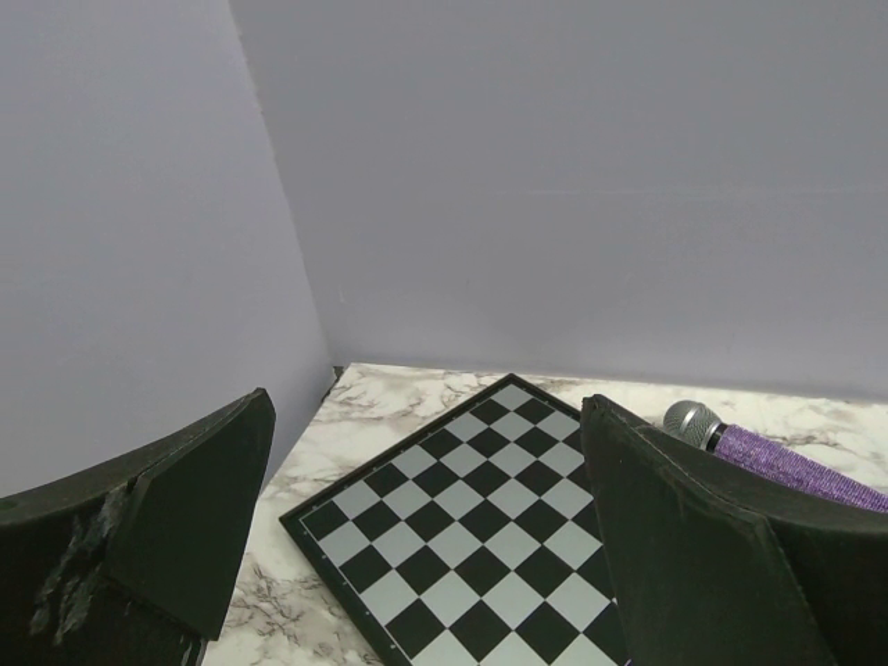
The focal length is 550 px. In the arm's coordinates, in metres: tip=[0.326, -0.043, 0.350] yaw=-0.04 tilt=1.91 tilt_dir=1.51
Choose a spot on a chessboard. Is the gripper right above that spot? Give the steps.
Chessboard: at (458, 548)
Spot straight below the gripper: below the image
Gap right in the image ≈ -0.009 m
Gap up in the image ≈ 0.195 m
Image right, in the arm's axes = (cos(yaw), sin(yaw)) = (cos(-0.04), sin(-0.04)) = (0.999, -0.040)
Image up, in the arm's axes = (-sin(yaw), cos(yaw)) = (0.040, 0.999)
Move = gap right * image right + gap up * image up = -0.009 * (0.999, -0.040) + 0.195 * (0.040, 0.999) = (-0.001, 0.195) m
New position = tip + move = (0.326, -0.043) + (-0.001, 0.195) = (0.325, 0.152) m
Length of the move = sqrt((-0.001)^2 + 0.195^2) = 0.195 m
Lined up (within 0.02 m)? 0.195 >= 0.02, so no
